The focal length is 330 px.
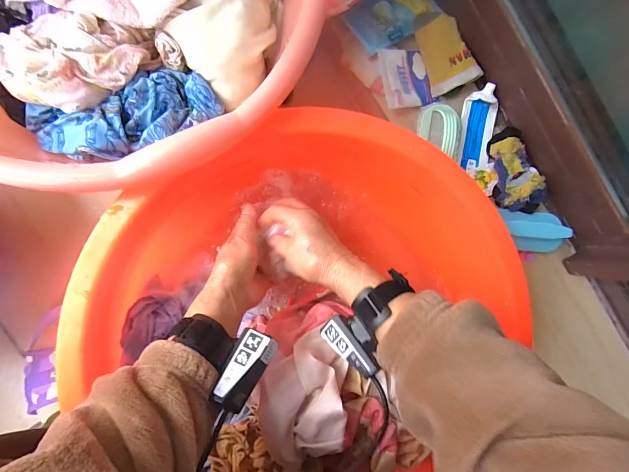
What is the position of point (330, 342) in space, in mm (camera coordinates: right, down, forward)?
(17, 111, 348)

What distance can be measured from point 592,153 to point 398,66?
274mm

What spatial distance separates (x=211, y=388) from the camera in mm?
291

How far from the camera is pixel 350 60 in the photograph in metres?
0.46

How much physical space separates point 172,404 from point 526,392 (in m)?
0.25

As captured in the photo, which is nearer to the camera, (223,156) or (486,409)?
(486,409)

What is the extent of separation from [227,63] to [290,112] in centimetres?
10.9

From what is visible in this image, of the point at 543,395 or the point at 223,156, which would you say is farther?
the point at 223,156

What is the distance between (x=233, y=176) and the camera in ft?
1.41

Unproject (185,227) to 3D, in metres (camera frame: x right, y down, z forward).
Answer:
(-0.173, -0.011, 0.453)

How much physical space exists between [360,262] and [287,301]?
0.551 ft

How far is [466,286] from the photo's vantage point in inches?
17.98

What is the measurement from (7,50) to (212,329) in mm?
368

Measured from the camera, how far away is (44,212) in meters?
0.49

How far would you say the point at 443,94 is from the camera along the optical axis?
46.0 cm

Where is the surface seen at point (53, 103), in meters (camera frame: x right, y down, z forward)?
(-0.272, -0.139, 0.353)

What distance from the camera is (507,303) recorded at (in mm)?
414

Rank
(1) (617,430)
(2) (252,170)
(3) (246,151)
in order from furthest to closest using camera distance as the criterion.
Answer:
1. (2) (252,170)
2. (3) (246,151)
3. (1) (617,430)

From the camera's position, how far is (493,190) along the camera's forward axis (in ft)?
1.56

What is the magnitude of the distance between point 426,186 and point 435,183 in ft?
0.06

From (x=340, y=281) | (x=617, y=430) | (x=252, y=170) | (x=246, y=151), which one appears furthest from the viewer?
(x=252, y=170)

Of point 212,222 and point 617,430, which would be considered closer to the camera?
point 617,430

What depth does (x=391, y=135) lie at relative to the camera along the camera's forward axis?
0.40 m
